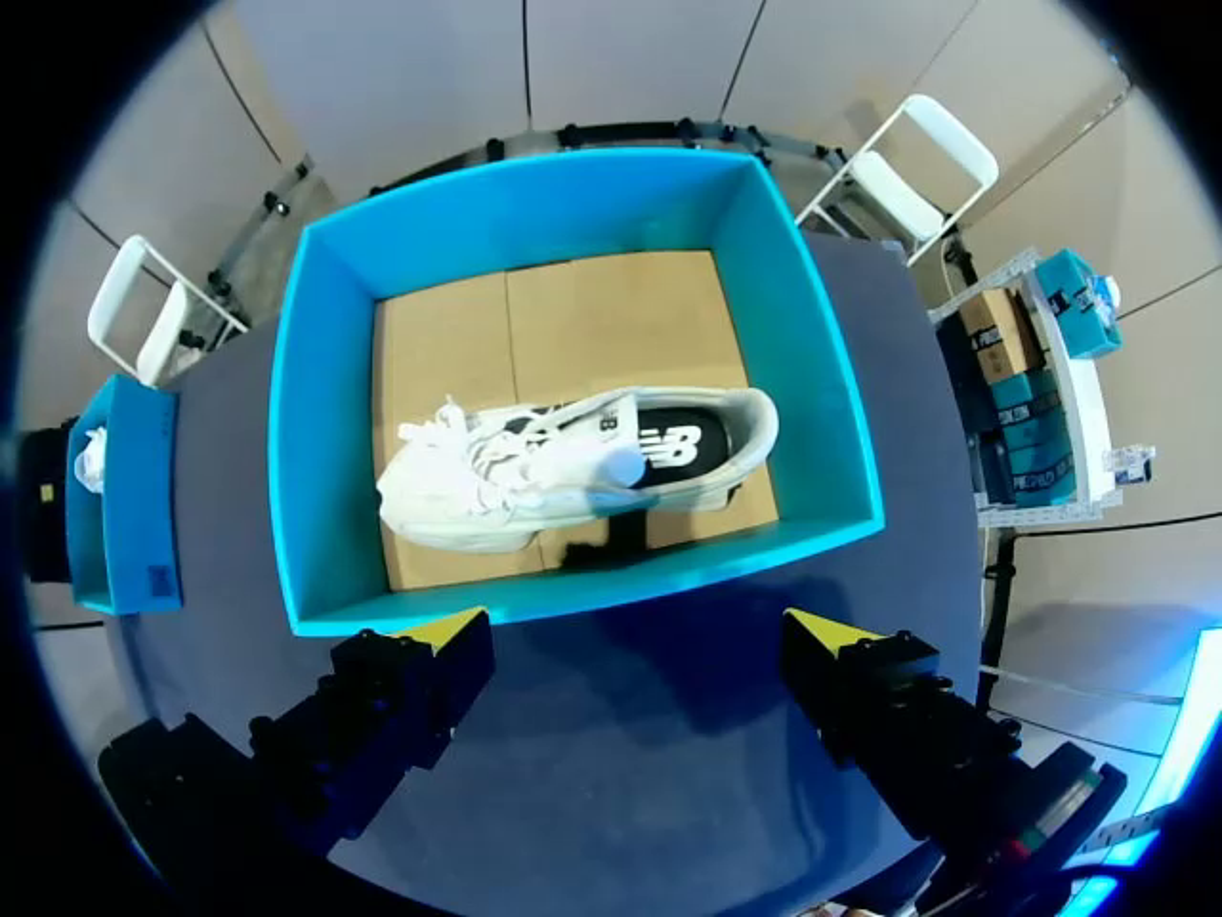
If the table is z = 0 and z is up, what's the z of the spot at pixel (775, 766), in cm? Around 0.0 cm
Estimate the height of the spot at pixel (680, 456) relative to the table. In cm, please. Around 5.3 cm
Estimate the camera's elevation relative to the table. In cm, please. Around 33.6 cm
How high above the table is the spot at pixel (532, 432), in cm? Around 8.8 cm
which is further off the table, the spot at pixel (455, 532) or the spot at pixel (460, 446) The spot at pixel (460, 446)
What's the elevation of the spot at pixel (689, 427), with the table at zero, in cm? Around 5.8 cm
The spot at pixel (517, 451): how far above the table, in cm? Around 8.7 cm
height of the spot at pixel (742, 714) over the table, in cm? Around 0.0 cm
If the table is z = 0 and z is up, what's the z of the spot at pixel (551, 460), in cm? Around 10.3 cm
